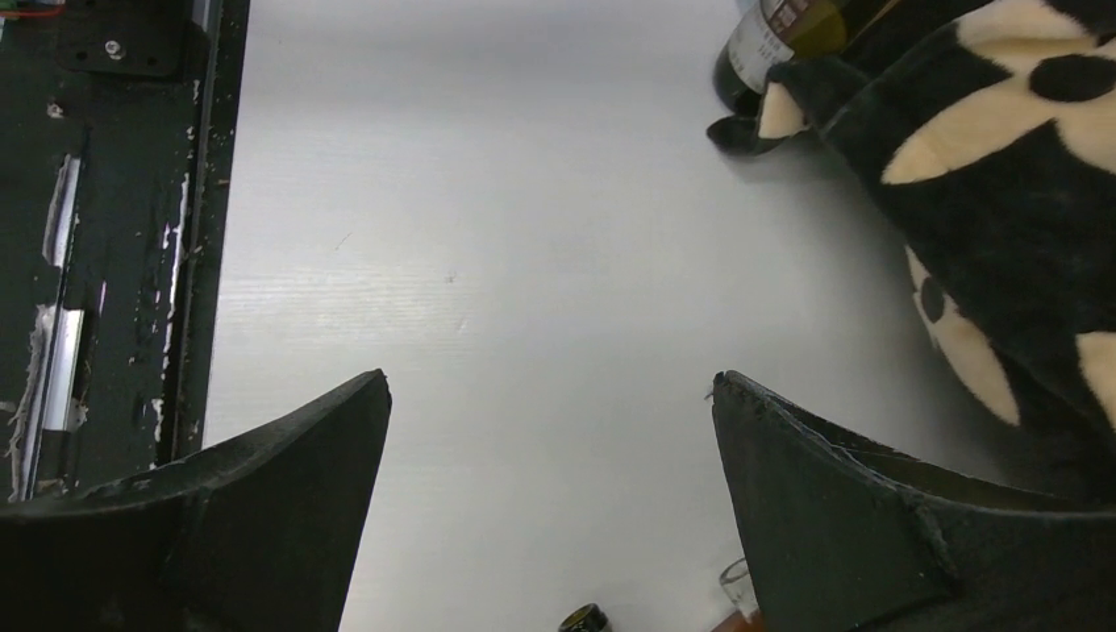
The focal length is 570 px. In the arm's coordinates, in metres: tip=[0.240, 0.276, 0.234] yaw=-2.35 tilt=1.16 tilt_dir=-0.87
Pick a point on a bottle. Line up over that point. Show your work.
Bottle: at (788, 29)
Spot straight below the gripper: (480, 436)
Offset right in the image ≈ 0.184 m
Offset up in the image ≈ 0.259 m
Image right, in the arm's axes = (cos(yaw), sin(yaw)) = (cos(-2.35), sin(-2.35)) = (-0.703, -0.711)
Image up, in the arm's axes = (-sin(yaw), cos(yaw)) = (0.711, -0.703)
Move = offset right · image right + offset up · image up = 0.184 · (-0.703, -0.711) + 0.259 · (0.711, -0.703) = (0.055, -0.313) m
New position = tip + move = (0.240, 0.276) + (0.055, -0.313) = (0.295, -0.037) m
Length of the move = √(0.055² + (-0.313)²) = 0.318 m
Lined up before the move (within 0.02 m)? 0.318 ≥ 0.02, so no
